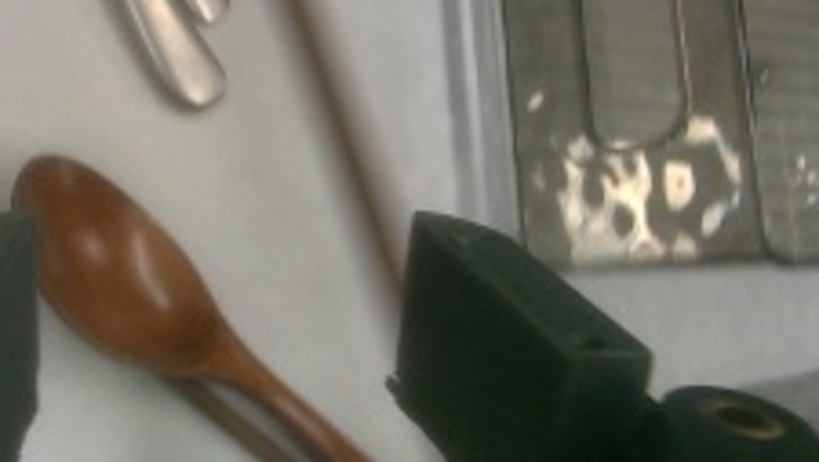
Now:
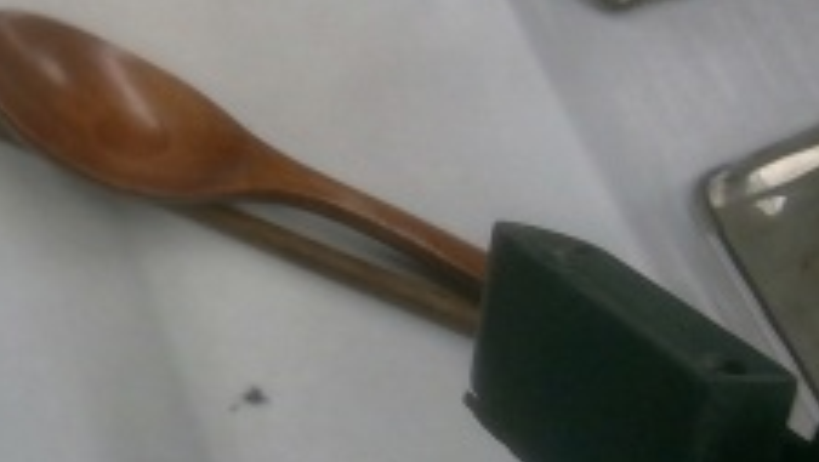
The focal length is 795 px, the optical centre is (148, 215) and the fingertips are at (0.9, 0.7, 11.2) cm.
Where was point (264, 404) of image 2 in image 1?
out of view
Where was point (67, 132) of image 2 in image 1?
[80, 285]
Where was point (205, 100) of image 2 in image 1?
[194, 271]
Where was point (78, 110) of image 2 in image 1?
[95, 264]
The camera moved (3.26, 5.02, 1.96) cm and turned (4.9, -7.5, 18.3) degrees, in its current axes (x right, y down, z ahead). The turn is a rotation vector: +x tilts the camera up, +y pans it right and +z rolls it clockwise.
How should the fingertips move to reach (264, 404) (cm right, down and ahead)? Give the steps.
Same point in image 1: out of view, so can't triangulate
Estimated depth ≈ 17.3 cm
Right of the camera = (x - centre x) * depth / focal length = (264 - 148) * 17.3 / 795 = 2.5 cm
Down from the camera = (y - centre y) * depth / focal length = (404 - 215) * 17.3 / 795 = 4.1 cm
From the fingertips = (right, down, depth) - fingertips = (2.5, 4.1, 17.3) - (0.9, 0.7, 11.2) = (1.6, 3.4, 6.1) cm
Between the fingers? no
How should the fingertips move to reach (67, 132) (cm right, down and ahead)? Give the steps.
Same point in image 1: (80, 285)
Lens distortion: small
Corrected for the turn = (80, 285) rotated by (-4.9, 7.5, -18.3) degrees = (219, 355)
Shift in y = 355 - 132 = 223 px
Pixels from centre = 355 - 215 = 140 px
Depth = (focal length * move down - pixels from centre * move ahead) / shift = (795 * 5.02 - 140 * 1.96) / 223 = (3990.9 - 274.4) / 223 = 3716.5 / 223 = 16.7 cm
Right of the camera = (x - centre x) * depth / focal length = (67 - 148) * 16.7 / 795 = -1.7 cm
Down from the camera = (y - centre y) * depth / focal length = (132 - 215) * 16.7 / 795 = -1.7 cm
From the fingertips = (right, down, depth) - fingertips = (-1.7, -1.7, 16.7) - (0.9, 0.7, 11.2) = (-2.6, -2.4, 5.5) cm
Between the fingers? no
